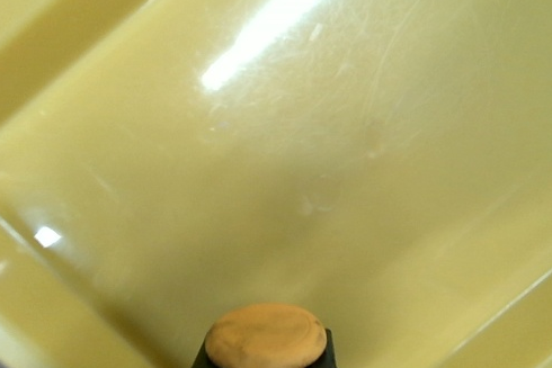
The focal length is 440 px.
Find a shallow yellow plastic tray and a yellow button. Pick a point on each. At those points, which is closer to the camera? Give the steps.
Shallow yellow plastic tray: pixel (383, 126), depth ≈ 19.3 cm
Yellow button: pixel (258, 340), depth ≈ 13.2 cm
Compare the depths: 13.2 < 19.3
Closer to the camera: yellow button
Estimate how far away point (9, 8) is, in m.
0.14
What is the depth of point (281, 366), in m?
0.12
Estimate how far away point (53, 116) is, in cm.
17.5
